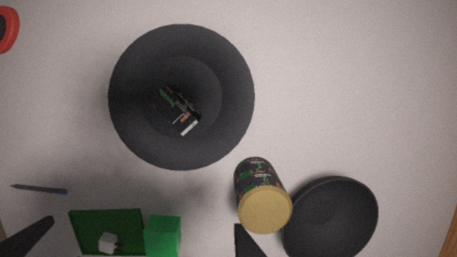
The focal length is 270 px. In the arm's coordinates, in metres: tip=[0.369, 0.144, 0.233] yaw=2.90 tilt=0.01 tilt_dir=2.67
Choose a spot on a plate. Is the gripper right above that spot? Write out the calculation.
Plate: pixel (198, 79)
Going straight down, the gripper lands at: (188, 129)
Gap right in the image ≈ 0.008 m
Gap up in the image ≈ 0.061 m
Image right, in the arm's axes = (cos(yaw), sin(yaw)) = (cos(2.90), sin(2.90)) = (-0.971, 0.239)
Image up, in the arm's axes = (-sin(yaw), cos(yaw)) = (-0.239, -0.971)
Move = gap right · image right + gap up · image up = 0.008 · (-0.971, 0.239) + 0.061 · (-0.239, -0.971) = (-0.022, -0.057) m
New position = tip + move = (0.369, 0.144) + (-0.022, -0.057) = (0.347, 0.087) m
Distance to move = √((-0.022)² + (-0.057)²) = 0.061 m
Lined up (within 0.02 m)? 0.061 ≥ 0.02, so no
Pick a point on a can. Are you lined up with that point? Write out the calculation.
Can: pixel (260, 197)
Going straight down, the gripper lands at: (188, 129)
Gap right in the image ≈ 0.085 m
Gap up in the image ≈ -0.067 m
Image right, in the arm's axes = (cos(yaw), sin(yaw)) = (cos(2.90), sin(2.90)) = (-0.971, 0.239)
Image up, in the arm's axes = (-sin(yaw), cos(yaw)) = (-0.239, -0.971)
Move = gap right · image right + gap up · image up = 0.085 · (-0.971, 0.239) + (-0.067) · (-0.239, -0.971) = (-0.067, 0.085) m
New position = tip + move = (0.369, 0.144) + (-0.067, 0.085) = (0.302, 0.229) m
Distance to move = √((-0.067)² + 0.085²) = 0.108 m
Lined up (within 0.02 m)? 0.108 ≥ 0.02, so no
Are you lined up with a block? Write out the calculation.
Block: pixel (162, 236)
Going straight down, the gripper lands at: (188, 129)
Gap right in the image ≈ -0.050 m
Gap up in the image ≈ -0.168 m
Image right, in the arm's axes = (cos(yaw), sin(yaw)) = (cos(2.90), sin(2.90)) = (-0.971, 0.239)
Image up, in the arm's axes = (-sin(yaw), cos(yaw)) = (-0.239, -0.971)
Move = gap right · image right + gap up · image up = -0.050 · (-0.971, 0.239) + (-0.168) · (-0.239, -0.971) = (0.089, 0.151) m
New position = tip + move = (0.369, 0.144) + (0.089, 0.151) = (0.458, 0.295) m
Distance to move = √(0.089² + 0.151²) = 0.175 m
Lined up (within 0.02 m)? 0.175 ≥ 0.02, so no
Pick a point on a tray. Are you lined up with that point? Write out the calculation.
Tray: pixel (111, 224)
Going straight down, the gripper lands at: (188, 129)
Gap right in the image ≈ -0.158 m
Gap up in the image ≈ -0.180 m
Image right, in the arm's axes = (cos(yaw), sin(yaw)) = (cos(2.90), sin(2.90)) = (-0.971, 0.239)
Image up, in the arm's axes = (-sin(yaw), cos(yaw)) = (-0.239, -0.971)
Move = gap right · image right + gap up · image up = -0.158 · (-0.971, 0.239) + (-0.180) · (-0.239, -0.971) = (0.196, 0.137) m
New position = tip + move = (0.369, 0.144) + (0.196, 0.137) = (0.565, 0.281) m
Distance to move = √(0.196² + 0.137²) = 0.239 m
Lined up (within 0.02 m)? 0.239 ≥ 0.02, so no
